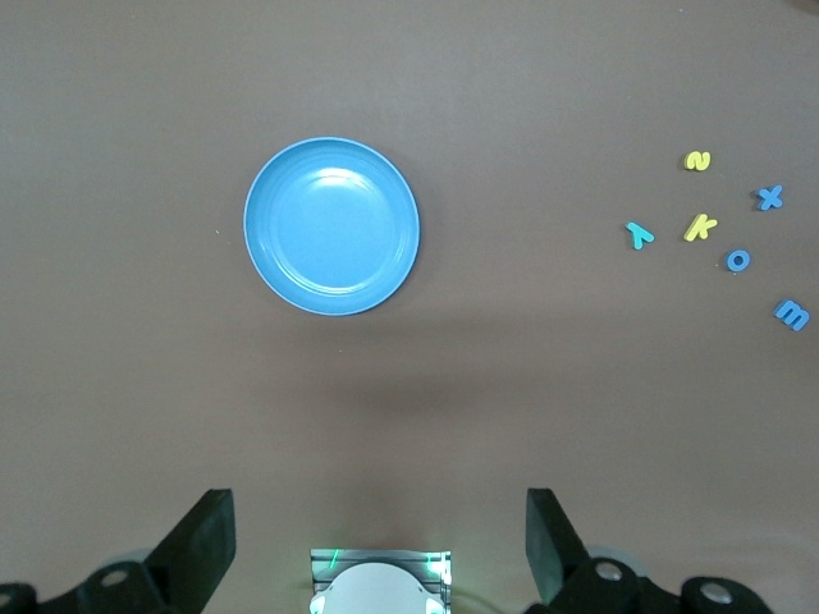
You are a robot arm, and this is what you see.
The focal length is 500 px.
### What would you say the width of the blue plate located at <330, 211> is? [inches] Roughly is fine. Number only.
8

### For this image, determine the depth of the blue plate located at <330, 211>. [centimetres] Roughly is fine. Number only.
56

